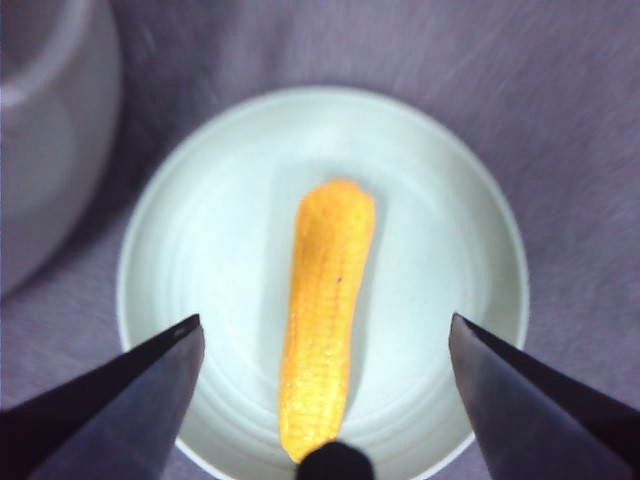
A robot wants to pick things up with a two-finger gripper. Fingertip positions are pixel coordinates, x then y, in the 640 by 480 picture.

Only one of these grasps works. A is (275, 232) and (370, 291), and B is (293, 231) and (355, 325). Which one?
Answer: A

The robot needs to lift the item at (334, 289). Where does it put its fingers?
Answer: [[266, 309], [370, 319]]

